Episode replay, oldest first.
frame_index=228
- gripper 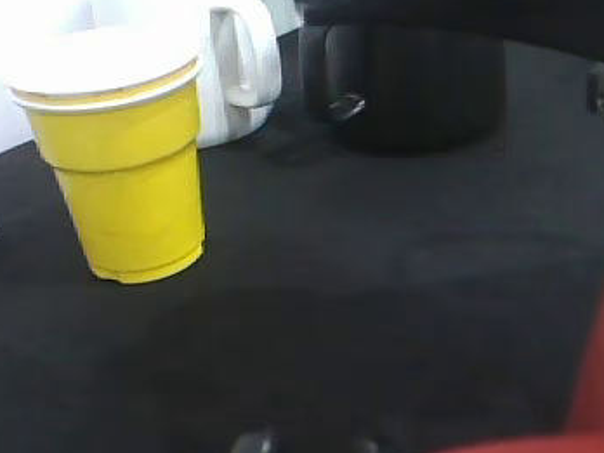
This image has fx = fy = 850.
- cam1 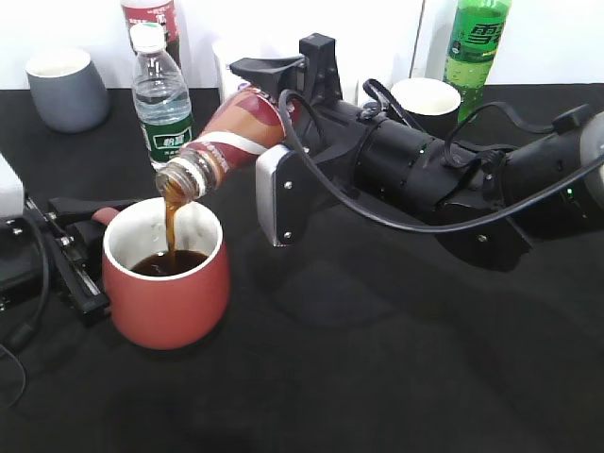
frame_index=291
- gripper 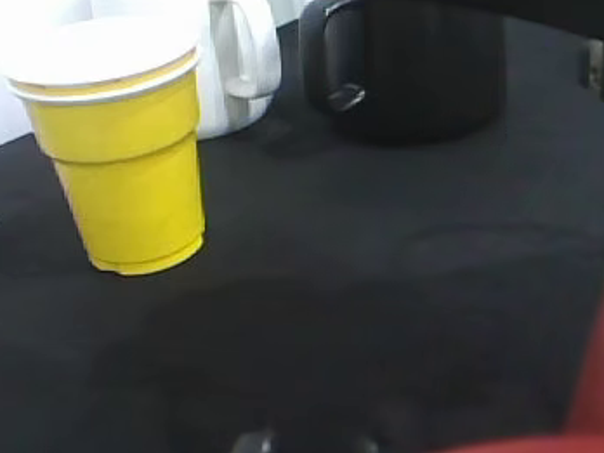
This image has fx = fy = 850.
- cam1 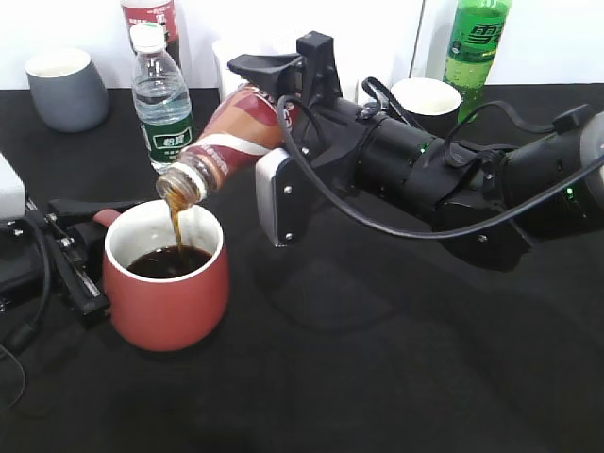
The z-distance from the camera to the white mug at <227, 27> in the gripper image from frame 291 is 418 millimetres.
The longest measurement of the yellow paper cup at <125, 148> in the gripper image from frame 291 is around 101 millimetres.
